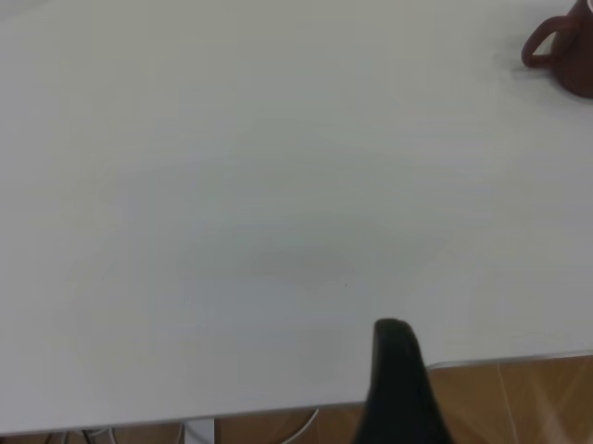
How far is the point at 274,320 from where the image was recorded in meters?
0.481

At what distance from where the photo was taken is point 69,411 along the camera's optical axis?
455mm

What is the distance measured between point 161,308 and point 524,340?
304 millimetres

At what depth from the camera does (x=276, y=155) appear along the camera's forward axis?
54.9 cm

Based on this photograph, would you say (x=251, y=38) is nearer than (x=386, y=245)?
No

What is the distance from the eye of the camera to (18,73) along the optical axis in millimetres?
599

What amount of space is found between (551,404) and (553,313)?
3.244 feet

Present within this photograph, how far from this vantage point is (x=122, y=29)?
0.621 meters

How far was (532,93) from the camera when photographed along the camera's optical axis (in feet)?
1.870

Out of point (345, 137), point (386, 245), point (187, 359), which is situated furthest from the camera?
point (345, 137)

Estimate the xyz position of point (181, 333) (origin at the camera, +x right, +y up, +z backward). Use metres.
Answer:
(-0.102, -0.088, -0.479)

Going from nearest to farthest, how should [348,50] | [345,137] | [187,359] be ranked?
[187,359] < [345,137] < [348,50]

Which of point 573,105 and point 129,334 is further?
point 573,105

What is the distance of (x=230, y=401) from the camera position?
0.455m

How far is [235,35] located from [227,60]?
3.4 cm

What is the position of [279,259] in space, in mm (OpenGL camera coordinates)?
(-21, -27, -505)

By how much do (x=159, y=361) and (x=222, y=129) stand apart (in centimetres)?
23.1

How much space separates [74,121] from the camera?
57.1 cm

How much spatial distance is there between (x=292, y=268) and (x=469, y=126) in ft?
0.741

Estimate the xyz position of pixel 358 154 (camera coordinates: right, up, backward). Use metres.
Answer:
(0.053, 0.071, -0.547)

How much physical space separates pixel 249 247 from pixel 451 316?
185 mm

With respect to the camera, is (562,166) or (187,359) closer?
(187,359)

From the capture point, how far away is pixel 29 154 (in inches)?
21.93
